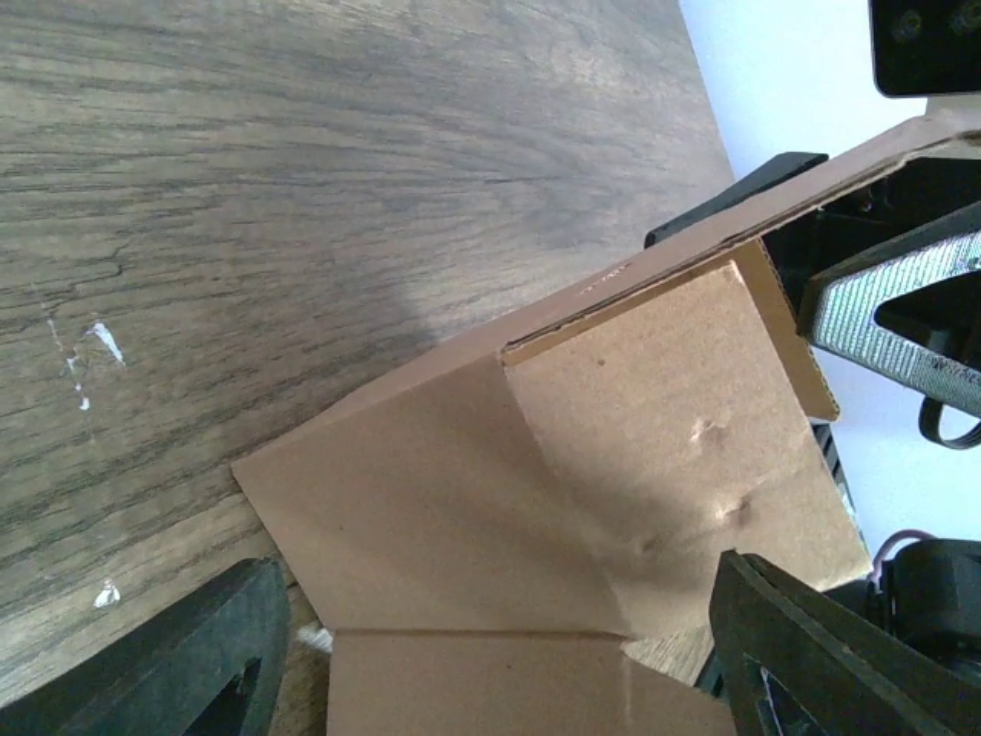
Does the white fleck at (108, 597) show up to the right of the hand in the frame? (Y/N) N
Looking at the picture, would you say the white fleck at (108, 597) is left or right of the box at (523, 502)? left
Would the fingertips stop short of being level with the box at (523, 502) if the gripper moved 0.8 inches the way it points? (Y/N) Y
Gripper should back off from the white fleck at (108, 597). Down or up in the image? up
